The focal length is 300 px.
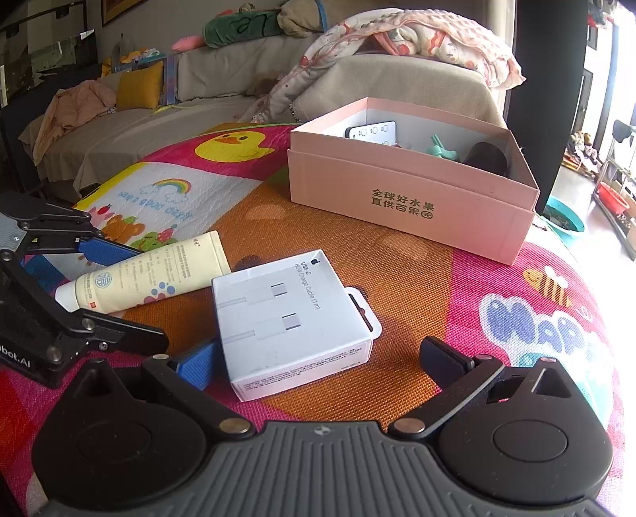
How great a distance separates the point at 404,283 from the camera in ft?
0.640

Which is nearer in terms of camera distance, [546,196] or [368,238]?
[368,238]

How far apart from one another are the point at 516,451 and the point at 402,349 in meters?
0.117

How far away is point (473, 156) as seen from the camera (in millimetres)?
283

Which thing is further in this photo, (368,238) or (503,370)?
(368,238)

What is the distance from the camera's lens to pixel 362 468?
1.68 inches

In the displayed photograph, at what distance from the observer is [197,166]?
1.106ft

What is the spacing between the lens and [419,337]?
0.533ft

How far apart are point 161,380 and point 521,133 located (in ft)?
3.527

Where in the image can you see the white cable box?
(290, 321)

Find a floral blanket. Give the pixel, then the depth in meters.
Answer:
[417, 36], 0.363 meters

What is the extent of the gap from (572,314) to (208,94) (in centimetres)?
153.2

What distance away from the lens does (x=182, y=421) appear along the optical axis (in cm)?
5.3

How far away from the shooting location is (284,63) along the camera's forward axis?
0.986 meters

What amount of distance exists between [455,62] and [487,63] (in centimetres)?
7.0

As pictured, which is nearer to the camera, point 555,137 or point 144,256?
point 144,256

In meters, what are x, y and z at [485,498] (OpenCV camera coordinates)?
(0.027, 0.039, 0.033)

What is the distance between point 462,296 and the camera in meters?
0.185

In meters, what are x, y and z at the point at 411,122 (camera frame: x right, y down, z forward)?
(0.118, -0.193, 0.346)

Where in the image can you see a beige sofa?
(191, 103)
